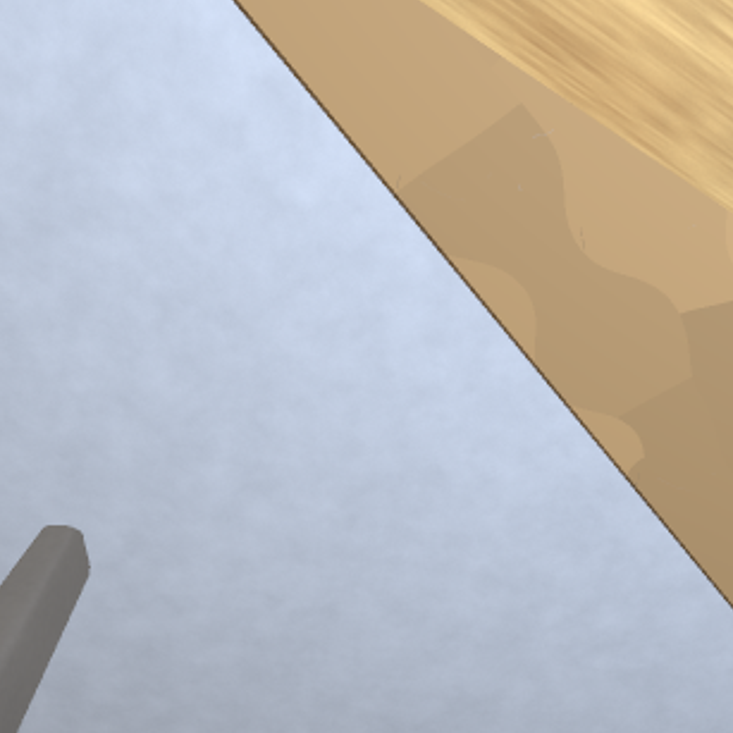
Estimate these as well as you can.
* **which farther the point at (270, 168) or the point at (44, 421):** the point at (44, 421)
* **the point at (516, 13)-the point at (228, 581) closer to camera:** the point at (516, 13)
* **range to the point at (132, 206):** 46.8 inches
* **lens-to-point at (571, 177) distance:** 14.0 inches
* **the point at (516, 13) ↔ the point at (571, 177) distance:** 2.5 inches
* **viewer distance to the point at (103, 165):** 45.9 inches
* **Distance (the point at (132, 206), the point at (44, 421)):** 14.4 inches
